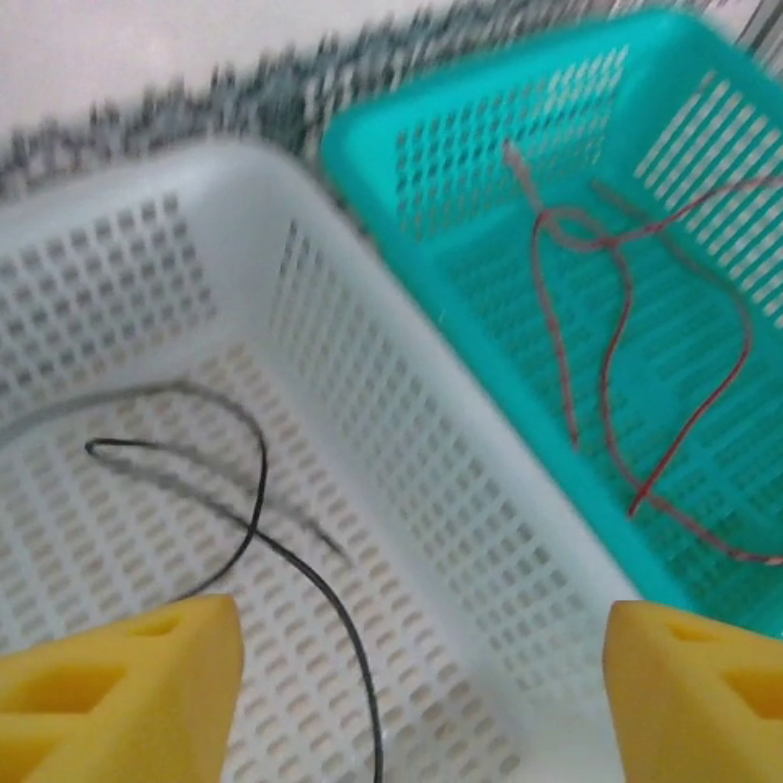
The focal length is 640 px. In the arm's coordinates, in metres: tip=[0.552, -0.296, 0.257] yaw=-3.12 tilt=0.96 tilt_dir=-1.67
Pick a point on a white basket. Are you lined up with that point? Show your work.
White basket: pixel (206, 265)
Going straight down, the gripper lands at: (343, 705)
Error right in the image ≈ -0.084 m
Error up in the image ≈ 0.197 m
Image right, in the arm's axes = (cos(yaw), sin(yaw)) = (cos(-3.12), sin(-3.12)) = (-1.000, -0.022)
Image up, in the arm's axes = (-sin(yaw), cos(yaw)) = (0.022, -1.000)
Move = error right × image right + error up × image up = -0.084 × (-1.000, -0.022) + 0.197 × (0.022, -1.000) = (0.088, -0.195) m
Goal = tip + move = (0.552, -0.296) + (0.088, -0.195) = (0.640, -0.491) m
Distance to move = √(0.088² + (-0.195)²) = 0.214 m
Lined up (within 0.02 m)? 0.214 ≥ 0.02, so no
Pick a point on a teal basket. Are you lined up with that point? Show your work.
Teal basket: pixel (641, 105)
Going straight down, the gripper lands at: (343, 705)
Error right in the image ≈ 0.168 m
Error up in the image ≈ 0.349 m
Image right, in the arm's axes = (cos(yaw), sin(yaw)) = (cos(-3.12), sin(-3.12)) = (-1.000, -0.022)
Image up, in the arm's axes = (-sin(yaw), cos(yaw)) = (0.022, -1.000)
Move = error right × image right + error up × image up = 0.168 × (-1.000, -0.022) + 0.349 × (0.022, -1.000) = (-0.160, -0.353) m
Goal = tip + move = (0.552, -0.296) + (-0.160, -0.353) = (0.392, -0.649) m
Distance to move = √((-0.160)² + (-0.353)²) = 0.388 m
Lined up (within 0.02 m)? 0.388 ≥ 0.02, so no
